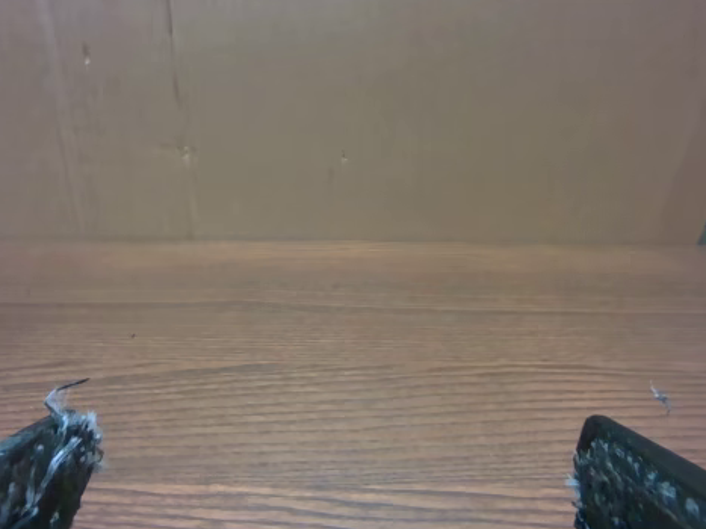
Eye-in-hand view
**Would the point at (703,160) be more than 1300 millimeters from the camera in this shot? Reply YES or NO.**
NO

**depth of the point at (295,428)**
33.9 centimeters

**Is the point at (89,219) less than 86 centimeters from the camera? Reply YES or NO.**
YES

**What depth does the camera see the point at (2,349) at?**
41.1 centimeters

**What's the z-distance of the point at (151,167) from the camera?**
58.6 centimeters

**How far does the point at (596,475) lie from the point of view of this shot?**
9.1 centimeters

